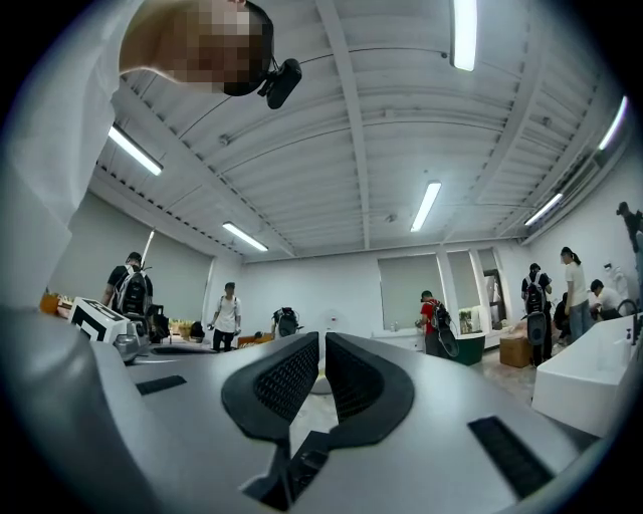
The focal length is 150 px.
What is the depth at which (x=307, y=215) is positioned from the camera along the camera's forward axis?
270.3 cm

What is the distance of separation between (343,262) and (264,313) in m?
2.534

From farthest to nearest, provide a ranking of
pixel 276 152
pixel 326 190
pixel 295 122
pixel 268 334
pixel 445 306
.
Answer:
pixel 268 334 → pixel 445 306 → pixel 326 190 → pixel 276 152 → pixel 295 122

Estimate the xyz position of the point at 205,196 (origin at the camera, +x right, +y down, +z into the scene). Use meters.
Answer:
(-1.991, -1.079, 2.104)

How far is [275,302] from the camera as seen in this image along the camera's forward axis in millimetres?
3912

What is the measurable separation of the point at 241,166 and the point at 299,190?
0.883 metres

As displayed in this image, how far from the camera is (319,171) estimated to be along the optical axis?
1810mm

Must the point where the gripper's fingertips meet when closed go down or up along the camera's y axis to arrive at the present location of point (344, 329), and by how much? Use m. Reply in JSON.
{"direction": "down", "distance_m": 1.556}

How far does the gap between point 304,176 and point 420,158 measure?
1.514 meters

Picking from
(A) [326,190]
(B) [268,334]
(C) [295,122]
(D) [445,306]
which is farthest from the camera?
(B) [268,334]

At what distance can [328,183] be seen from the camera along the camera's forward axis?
199.9cm

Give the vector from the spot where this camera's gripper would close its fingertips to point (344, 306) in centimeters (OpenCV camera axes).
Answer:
(52.4, 106.3, 334.2)

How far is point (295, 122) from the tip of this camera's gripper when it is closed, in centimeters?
183.6

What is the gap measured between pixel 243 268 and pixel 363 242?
147.62 inches

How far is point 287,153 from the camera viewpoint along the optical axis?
1.552 metres

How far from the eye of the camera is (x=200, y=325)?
2933 millimetres

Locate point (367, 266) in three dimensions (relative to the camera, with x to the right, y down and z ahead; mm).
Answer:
(1114, 180, 3647)

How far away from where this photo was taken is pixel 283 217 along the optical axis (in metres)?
2.768

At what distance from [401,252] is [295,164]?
3.102 m

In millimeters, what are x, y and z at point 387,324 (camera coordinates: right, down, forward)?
(1448, 1456, 3062)

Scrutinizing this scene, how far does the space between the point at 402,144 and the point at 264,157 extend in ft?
5.336

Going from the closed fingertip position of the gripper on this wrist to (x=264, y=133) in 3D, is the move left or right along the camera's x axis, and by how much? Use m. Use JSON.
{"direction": "left", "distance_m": 0.609}

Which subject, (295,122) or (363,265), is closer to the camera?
(295,122)

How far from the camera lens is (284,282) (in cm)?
405.9

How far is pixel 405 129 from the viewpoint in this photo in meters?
1.178

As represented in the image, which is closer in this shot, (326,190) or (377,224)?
(326,190)

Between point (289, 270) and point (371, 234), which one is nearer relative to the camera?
point (371, 234)
